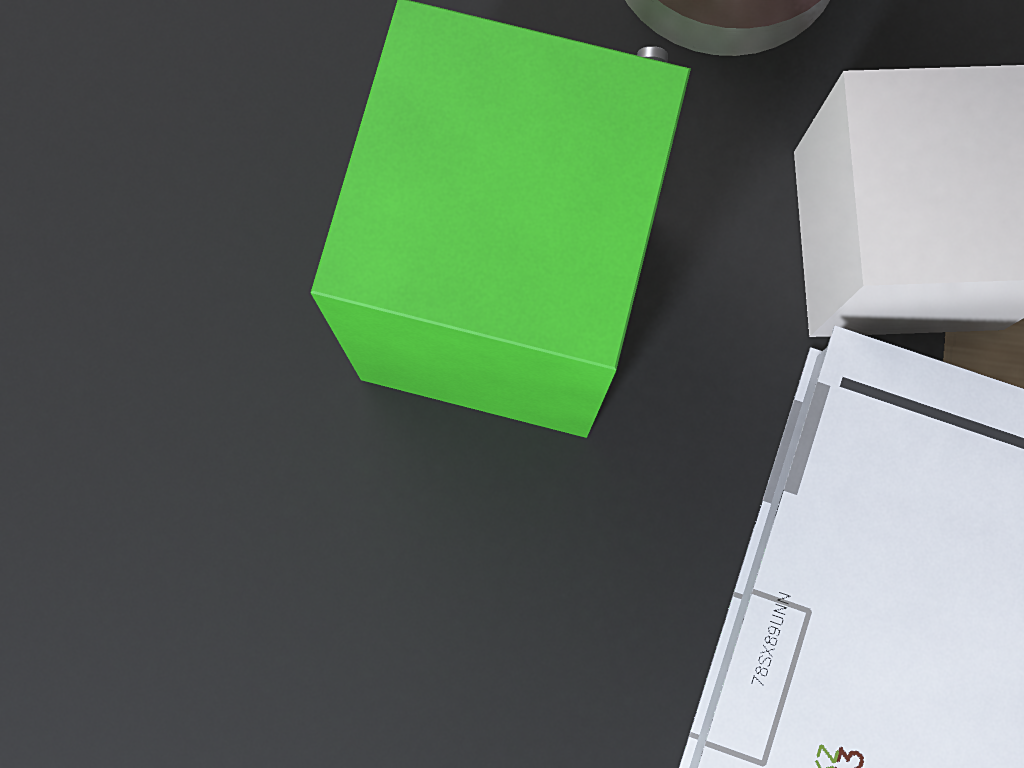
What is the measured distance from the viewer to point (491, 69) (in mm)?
232

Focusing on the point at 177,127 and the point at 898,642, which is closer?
the point at 898,642

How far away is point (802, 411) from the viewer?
29.8 cm

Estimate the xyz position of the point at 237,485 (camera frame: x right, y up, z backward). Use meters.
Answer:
(-0.064, -0.024, -0.299)

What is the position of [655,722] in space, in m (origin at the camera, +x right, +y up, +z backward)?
(0.032, -0.077, -0.289)

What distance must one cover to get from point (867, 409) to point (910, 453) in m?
0.013

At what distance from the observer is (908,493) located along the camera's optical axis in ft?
0.904

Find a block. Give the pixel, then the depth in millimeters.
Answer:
(915, 202), 264 millimeters

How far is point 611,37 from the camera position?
0.321 meters

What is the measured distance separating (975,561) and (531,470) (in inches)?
3.93

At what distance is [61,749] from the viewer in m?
0.288

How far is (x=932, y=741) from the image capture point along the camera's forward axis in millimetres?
266

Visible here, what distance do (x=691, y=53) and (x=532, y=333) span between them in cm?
12.9

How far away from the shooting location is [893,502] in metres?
0.275

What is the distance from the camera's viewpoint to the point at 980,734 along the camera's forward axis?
0.266m

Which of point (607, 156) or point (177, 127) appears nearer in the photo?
point (607, 156)

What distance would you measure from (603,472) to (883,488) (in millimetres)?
64

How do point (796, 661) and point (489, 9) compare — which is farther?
point (489, 9)
